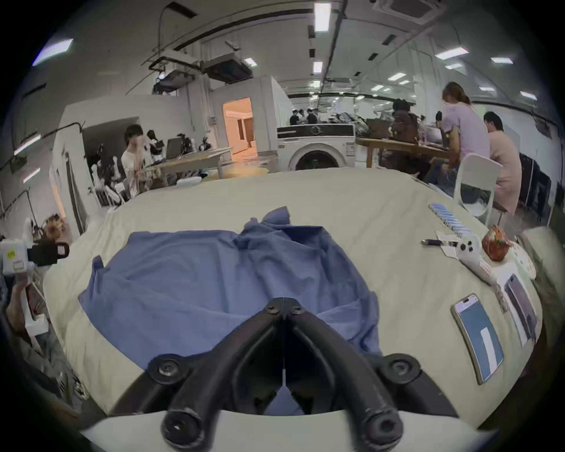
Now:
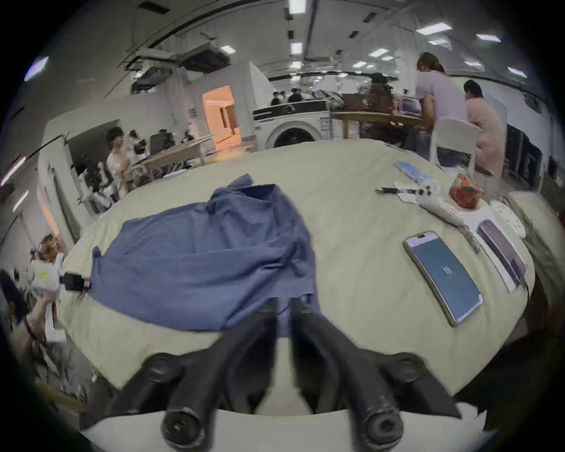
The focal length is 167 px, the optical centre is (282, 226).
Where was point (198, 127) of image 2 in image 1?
[217, 136]
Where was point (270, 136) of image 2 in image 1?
[293, 156]
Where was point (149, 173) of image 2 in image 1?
[163, 177]
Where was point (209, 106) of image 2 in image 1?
[228, 117]
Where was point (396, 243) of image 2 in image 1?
[446, 308]
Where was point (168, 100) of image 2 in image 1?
[189, 106]
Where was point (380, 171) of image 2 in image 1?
[418, 215]
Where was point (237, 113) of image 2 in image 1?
[255, 127]
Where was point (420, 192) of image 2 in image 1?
[462, 246]
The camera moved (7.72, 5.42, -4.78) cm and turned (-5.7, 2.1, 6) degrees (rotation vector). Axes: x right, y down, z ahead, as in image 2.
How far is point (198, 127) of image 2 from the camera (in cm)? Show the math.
Same point in image 1: (217, 136)
Lens distortion: too large to triangulate
Depth ~ 499.1 cm
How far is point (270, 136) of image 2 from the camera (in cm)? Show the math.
Same point in image 1: (293, 156)
Lens distortion: too large to triangulate
Depth ~ 117.9 cm
